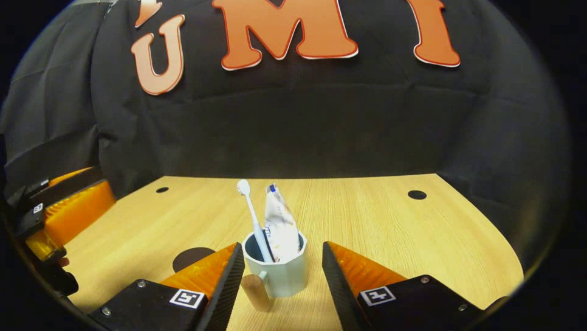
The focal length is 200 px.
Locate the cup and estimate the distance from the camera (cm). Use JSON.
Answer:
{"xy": [282, 270], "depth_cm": 18.5}

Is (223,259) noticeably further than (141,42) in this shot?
No

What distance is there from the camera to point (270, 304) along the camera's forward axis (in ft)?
0.634

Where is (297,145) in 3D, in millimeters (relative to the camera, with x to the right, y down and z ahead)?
(12, -67, 586)

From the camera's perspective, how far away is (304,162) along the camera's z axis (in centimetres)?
61.0

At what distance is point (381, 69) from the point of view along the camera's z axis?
0.417 m

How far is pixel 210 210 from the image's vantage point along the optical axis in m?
0.459

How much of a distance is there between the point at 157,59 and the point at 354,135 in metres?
0.754

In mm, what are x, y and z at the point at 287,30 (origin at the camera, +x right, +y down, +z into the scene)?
(-8, -403, 401)

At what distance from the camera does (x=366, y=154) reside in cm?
55.5

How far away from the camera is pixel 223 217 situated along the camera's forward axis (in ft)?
1.386

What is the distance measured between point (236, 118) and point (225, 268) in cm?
54.5

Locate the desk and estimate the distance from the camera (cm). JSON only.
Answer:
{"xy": [375, 229], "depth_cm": 32.7}

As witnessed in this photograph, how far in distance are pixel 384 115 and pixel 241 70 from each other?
16.98 inches

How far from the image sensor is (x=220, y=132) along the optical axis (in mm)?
613

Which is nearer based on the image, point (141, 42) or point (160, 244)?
point (160, 244)

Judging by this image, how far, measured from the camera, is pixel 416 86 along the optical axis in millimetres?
415

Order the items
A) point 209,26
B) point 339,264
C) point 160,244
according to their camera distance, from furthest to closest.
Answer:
1. point 209,26
2. point 160,244
3. point 339,264

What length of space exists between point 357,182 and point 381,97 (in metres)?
0.281
